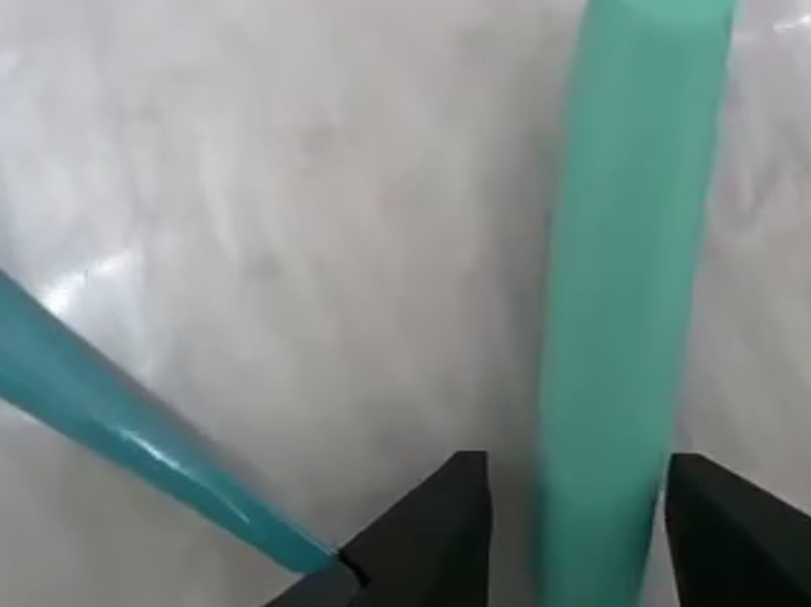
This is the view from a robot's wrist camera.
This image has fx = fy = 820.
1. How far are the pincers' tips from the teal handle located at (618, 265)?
3.3 cm.
